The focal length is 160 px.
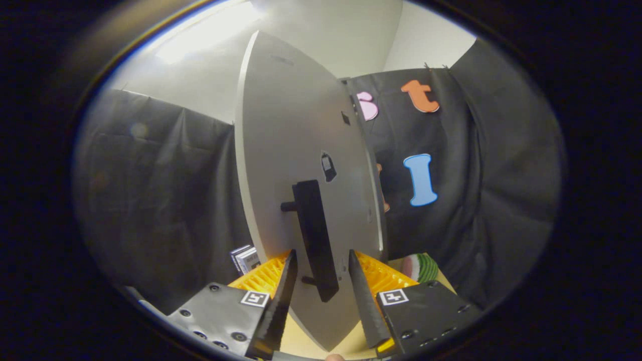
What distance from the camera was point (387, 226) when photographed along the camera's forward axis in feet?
2.932

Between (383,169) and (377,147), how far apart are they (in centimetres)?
14.5

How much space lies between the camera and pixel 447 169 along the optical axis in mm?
688

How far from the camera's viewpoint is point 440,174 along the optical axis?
716 millimetres

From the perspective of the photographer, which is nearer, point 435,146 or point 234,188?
point 435,146

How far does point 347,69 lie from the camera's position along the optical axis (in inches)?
69.65

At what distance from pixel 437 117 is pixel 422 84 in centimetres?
26.2

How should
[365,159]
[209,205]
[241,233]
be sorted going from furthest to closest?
[241,233]
[209,205]
[365,159]

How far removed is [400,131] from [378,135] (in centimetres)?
12.6

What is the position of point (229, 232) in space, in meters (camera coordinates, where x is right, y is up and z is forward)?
(-0.616, -0.336, 0.895)

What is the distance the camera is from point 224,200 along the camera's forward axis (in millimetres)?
932

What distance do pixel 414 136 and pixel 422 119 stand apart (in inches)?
5.06

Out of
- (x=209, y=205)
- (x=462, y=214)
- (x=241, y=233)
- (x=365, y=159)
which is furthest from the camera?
(x=241, y=233)

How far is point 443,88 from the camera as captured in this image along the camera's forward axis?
1.916ft

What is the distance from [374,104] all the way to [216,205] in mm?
1186

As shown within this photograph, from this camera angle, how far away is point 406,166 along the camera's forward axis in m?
0.802

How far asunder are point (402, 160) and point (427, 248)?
632 millimetres

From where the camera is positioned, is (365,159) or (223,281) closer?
(365,159)

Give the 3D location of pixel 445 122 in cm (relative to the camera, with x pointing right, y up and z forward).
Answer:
(64.3, 39.9, 63.9)

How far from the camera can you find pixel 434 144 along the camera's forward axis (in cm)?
70.3

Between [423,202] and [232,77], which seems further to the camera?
[232,77]

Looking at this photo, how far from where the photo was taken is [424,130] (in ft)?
2.345

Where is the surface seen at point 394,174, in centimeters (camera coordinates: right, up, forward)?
(37.7, 7.6, 83.9)
